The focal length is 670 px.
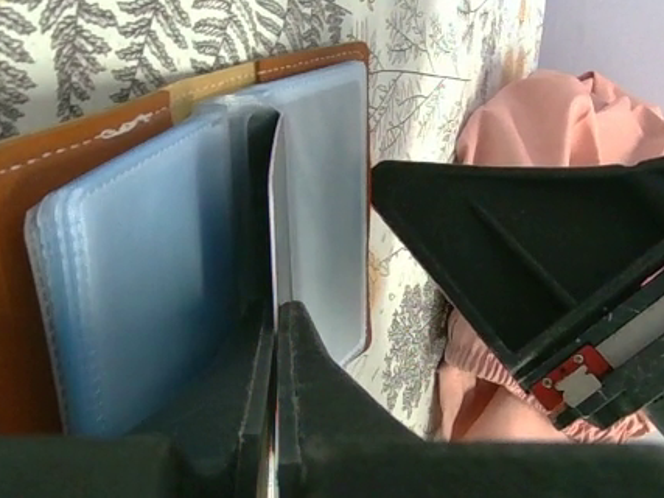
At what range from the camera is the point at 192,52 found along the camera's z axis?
13.7 cm

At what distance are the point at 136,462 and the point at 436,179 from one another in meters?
0.187

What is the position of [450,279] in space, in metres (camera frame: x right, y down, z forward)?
(0.034, 0.009, 0.199)

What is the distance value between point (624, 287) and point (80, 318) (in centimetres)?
13.7

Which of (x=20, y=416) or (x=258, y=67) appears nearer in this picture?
(x=20, y=416)

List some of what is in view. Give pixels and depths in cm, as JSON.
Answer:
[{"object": "thin credit card", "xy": [277, 206], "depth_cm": 15.1}]

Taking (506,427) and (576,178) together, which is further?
(506,427)

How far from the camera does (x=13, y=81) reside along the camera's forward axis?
9.8cm

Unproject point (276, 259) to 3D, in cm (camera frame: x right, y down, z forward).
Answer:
(-1.3, 0.2, 14.9)

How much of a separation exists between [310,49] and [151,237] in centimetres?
9.6

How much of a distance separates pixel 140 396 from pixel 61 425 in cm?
1.3

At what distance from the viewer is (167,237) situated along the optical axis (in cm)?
10.9

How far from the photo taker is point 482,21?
35.3cm

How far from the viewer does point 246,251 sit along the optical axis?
0.143m

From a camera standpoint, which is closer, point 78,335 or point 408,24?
point 78,335

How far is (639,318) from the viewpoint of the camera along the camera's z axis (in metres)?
0.178

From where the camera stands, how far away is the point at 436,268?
0.659 feet

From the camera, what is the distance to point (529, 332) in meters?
0.190
